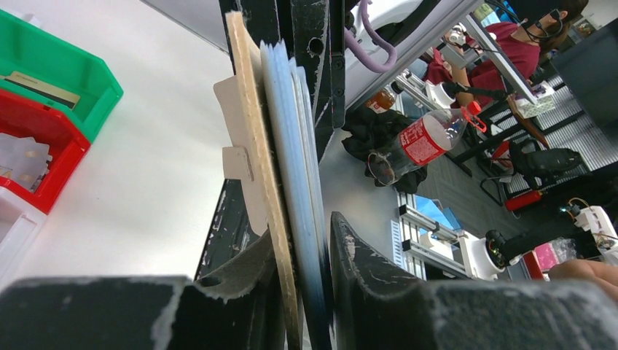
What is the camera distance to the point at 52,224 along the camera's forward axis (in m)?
0.415

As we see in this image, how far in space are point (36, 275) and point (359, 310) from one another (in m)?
0.486

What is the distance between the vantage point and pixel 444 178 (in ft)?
10.207

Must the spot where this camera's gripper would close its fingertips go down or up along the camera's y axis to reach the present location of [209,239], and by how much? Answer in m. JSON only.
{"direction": "down", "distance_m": 0.090}

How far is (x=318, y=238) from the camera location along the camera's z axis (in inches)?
3.79

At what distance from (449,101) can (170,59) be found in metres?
1.216

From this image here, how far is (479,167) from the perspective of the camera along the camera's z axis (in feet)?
12.835

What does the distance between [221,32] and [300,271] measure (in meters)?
0.858

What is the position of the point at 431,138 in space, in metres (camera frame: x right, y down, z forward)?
(0.273, -0.088, 0.739)

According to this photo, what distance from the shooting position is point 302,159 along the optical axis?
8.9 cm

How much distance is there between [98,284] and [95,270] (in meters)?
0.486

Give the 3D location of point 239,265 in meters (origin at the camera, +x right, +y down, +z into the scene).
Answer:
(-0.020, 0.024, 0.084)

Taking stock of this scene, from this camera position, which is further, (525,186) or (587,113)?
(525,186)

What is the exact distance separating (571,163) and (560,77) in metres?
1.101

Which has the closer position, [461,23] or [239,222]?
[239,222]

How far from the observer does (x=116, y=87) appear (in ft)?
1.696

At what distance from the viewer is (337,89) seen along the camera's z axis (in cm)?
20.5

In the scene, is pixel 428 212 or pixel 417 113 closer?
pixel 417 113

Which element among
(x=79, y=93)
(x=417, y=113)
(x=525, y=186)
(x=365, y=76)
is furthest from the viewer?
(x=525, y=186)

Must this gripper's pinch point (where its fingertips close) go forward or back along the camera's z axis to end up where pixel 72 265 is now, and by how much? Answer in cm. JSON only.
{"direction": "forward", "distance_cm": 25.9}

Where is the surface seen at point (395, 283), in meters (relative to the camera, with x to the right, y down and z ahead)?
(0.018, 0.023, 0.068)

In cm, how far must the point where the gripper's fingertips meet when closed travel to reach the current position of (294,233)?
5.8

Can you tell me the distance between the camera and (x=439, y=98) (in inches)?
57.04

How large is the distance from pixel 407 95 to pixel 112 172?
1.212 m

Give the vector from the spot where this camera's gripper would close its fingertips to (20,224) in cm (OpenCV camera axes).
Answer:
(-33.9, 3.8, 21.4)

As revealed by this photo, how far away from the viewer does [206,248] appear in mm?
528

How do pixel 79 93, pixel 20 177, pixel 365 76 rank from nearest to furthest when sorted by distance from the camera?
pixel 20 177 < pixel 79 93 < pixel 365 76
